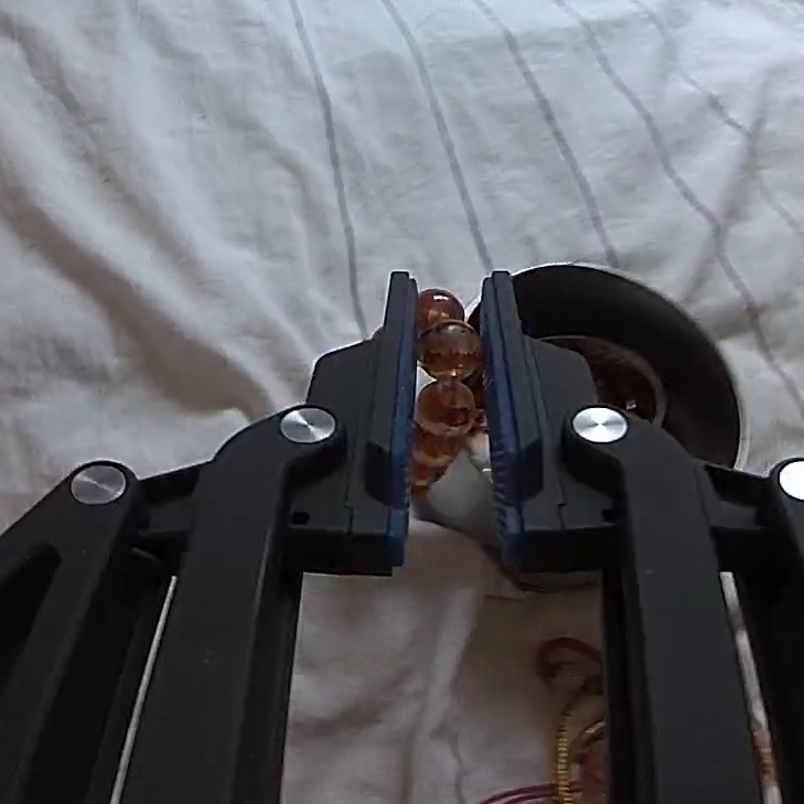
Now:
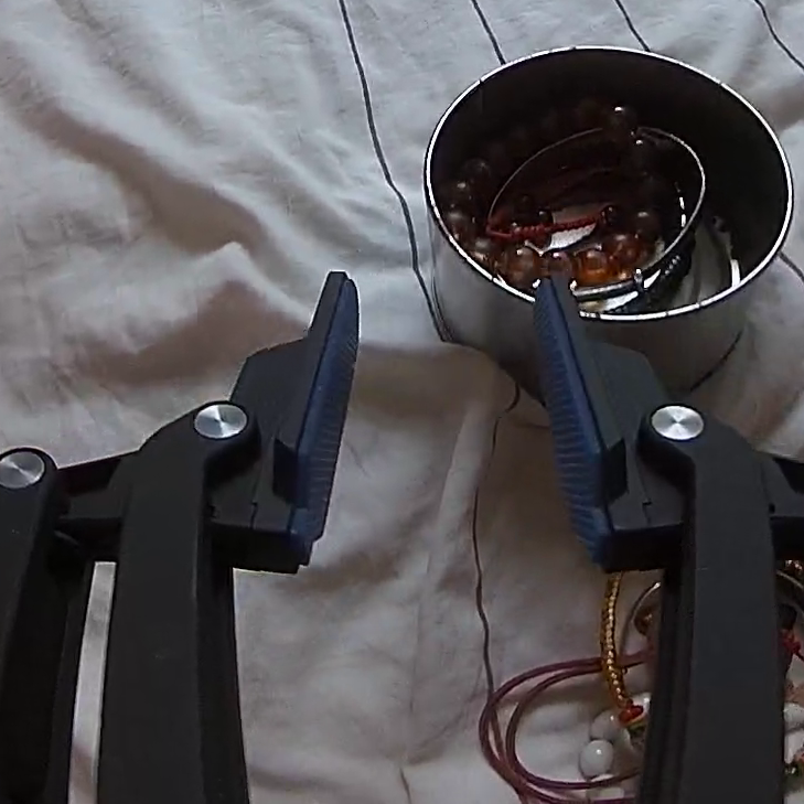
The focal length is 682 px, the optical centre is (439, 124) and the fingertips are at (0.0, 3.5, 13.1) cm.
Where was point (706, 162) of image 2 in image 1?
[664, 385]
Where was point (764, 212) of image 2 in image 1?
[714, 433]
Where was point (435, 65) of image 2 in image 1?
[416, 234]
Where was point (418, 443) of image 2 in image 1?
[405, 611]
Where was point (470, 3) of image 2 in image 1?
[452, 171]
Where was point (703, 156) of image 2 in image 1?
[661, 378]
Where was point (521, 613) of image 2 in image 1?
[482, 749]
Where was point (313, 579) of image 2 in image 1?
[314, 728]
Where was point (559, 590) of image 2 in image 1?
[514, 733]
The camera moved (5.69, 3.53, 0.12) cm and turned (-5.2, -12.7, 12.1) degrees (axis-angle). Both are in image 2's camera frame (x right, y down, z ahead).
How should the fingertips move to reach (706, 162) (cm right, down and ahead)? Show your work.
In image 1: (664, 385)
Lens distortion: too large to triangulate
Depth ≈ 18.9 cm
Right of the camera ≈ 7.8 cm
Down from the camera ≈ 1.1 cm
Offset = (right, down, depth) - fingertips = (7.8, 1.1, 18.9) - (0.0, 3.5, 13.1) = (7.8, -2.4, 5.8) cm
Is that point where the fingertips would close? no
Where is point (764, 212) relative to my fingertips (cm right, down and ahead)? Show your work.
In image 1: (714, 433)
Lens distortion: too large to triangulate
Depth ≈ 16.6 cm
Right of the camera ≈ 8.7 cm
Down from the camera ≈ 2.4 cm
Offset = (right, down, depth) - fingertips = (8.7, 2.4, 16.6) - (0.0, 3.5, 13.1) = (8.7, -1.1, 3.5) cm
Is that point where the fingertips would close? no
